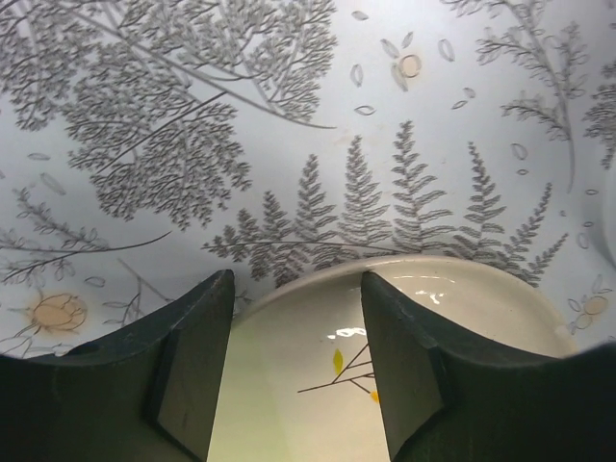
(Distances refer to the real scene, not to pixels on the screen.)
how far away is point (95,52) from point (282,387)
Measured in 3D, the distance from point (282,387) to point (95,52) is 14.9 centimeters.
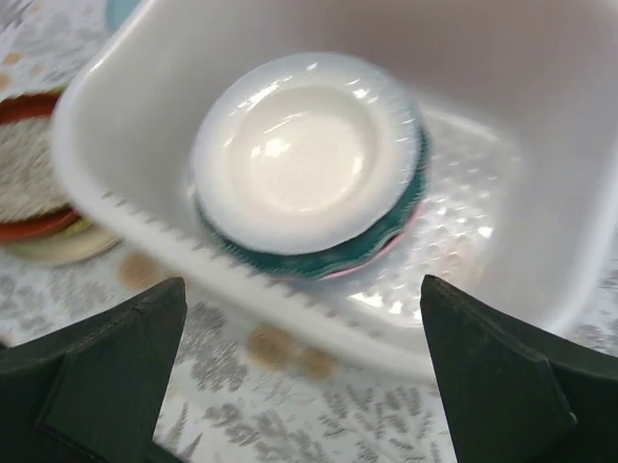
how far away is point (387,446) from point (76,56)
Measured in 3D, the distance from point (76,56) to point (387,446) is 53.9 centimeters.
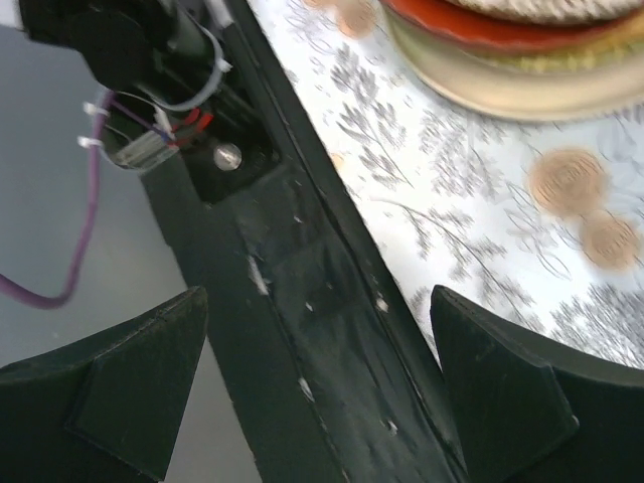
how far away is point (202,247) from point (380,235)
Measured in 3D, the distance from point (380,235) to point (202,247) is 13.2 centimeters.
